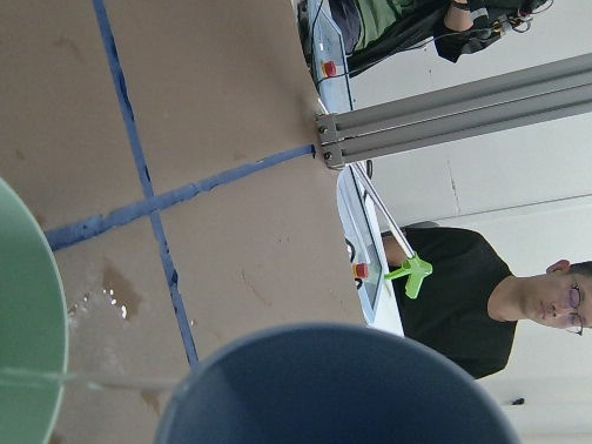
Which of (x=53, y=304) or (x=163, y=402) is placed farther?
(x=163, y=402)

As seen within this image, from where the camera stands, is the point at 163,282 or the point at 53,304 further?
the point at 163,282

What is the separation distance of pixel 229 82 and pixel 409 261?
2.941 ft

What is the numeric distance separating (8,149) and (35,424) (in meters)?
0.12

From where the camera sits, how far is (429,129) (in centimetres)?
62.1

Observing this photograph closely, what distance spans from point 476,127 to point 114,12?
420mm

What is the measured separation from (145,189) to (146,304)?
0.07 meters

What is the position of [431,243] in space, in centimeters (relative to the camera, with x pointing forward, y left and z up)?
(161.2, -39.7, -6.3)

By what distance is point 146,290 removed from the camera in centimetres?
31.0

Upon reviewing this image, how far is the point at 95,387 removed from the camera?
0.859ft

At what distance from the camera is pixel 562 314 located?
1.50m

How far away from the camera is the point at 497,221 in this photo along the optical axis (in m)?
2.51

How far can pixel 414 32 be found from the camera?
1576 millimetres

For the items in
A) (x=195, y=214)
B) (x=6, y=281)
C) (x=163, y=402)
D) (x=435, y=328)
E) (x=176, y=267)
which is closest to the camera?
(x=6, y=281)

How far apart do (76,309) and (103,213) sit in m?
0.06

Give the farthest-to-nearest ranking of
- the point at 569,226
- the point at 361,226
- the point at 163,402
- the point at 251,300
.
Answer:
the point at 569,226, the point at 361,226, the point at 251,300, the point at 163,402

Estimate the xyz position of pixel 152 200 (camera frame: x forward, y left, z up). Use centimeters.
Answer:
(32.9, 8.8, 1.3)

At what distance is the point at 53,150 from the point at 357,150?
0.44m

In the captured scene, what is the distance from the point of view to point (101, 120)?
29.7 cm

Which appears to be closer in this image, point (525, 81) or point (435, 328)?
point (525, 81)

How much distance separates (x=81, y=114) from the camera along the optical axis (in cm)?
28.2

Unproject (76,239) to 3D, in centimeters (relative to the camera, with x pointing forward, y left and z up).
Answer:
(26.6, 10.8, -0.8)

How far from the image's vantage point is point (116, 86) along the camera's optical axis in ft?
1.03
